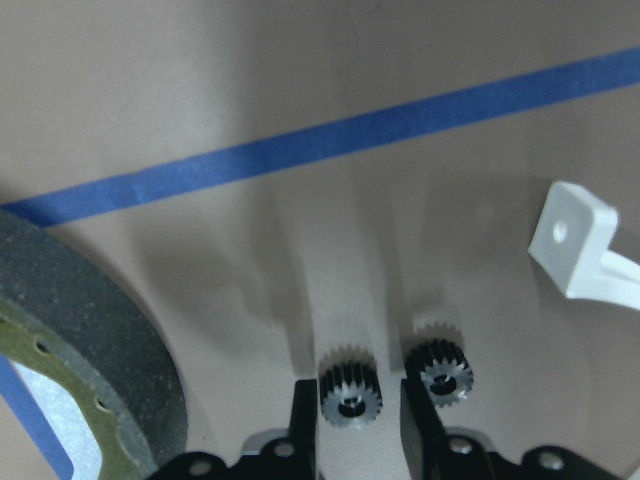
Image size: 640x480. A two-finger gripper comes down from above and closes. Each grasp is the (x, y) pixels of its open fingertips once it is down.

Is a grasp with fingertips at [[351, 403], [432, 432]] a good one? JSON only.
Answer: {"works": false, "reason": "misses"}

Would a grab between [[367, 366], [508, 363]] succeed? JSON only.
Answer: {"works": false, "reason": "blocked"}

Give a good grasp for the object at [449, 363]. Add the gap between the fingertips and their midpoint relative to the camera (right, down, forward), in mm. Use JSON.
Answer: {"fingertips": [[417, 299], [463, 426]], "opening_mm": 61, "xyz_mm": [42, 44, 163]}

